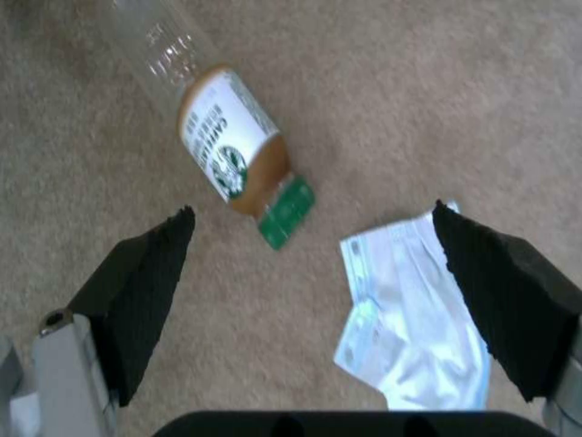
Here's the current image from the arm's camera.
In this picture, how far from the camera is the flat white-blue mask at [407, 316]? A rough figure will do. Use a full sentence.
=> The camera sees the flat white-blue mask at [407, 316] at a depth of 20 cm.
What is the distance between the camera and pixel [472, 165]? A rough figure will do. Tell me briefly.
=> Measured from the camera, pixel [472, 165] is 21 cm away.
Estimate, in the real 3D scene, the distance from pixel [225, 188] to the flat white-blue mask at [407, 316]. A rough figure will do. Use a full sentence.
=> The segment joining pixel [225, 188] and the flat white-blue mask at [407, 316] has a length of 14 cm.
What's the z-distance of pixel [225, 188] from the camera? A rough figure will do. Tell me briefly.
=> Pixel [225, 188] is at a depth of 19 cm.
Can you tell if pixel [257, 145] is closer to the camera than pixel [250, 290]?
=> Yes
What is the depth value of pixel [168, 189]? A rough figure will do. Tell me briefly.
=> Along the camera's viewing axis, pixel [168, 189] is 24 cm out.
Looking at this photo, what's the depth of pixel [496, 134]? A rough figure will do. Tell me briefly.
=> The z-distance from the camera to pixel [496, 134] is 20 cm.
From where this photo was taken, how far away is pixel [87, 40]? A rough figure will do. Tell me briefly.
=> Along the camera's viewing axis, pixel [87, 40] is 24 cm out.
